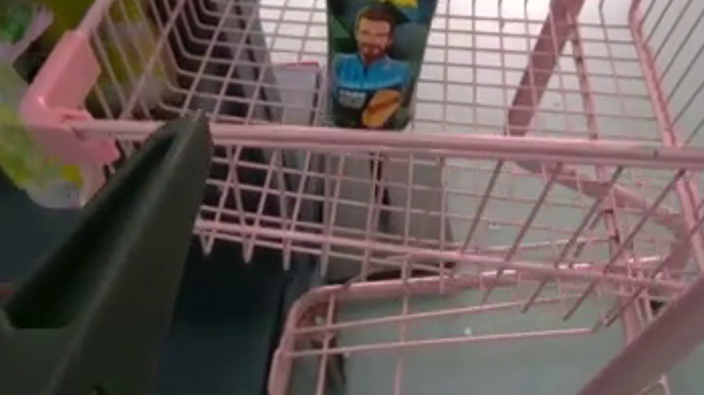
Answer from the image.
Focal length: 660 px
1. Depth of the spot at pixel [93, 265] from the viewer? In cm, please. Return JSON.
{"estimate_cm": 9.7}
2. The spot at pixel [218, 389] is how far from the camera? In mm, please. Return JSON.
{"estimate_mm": 832}
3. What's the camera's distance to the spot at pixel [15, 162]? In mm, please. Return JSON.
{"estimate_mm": 539}
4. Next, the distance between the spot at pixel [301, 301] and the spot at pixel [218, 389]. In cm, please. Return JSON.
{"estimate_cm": 16.1}
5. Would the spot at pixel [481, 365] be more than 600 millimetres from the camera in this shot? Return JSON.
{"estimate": true}
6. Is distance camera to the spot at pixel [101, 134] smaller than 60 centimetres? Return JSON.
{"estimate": true}
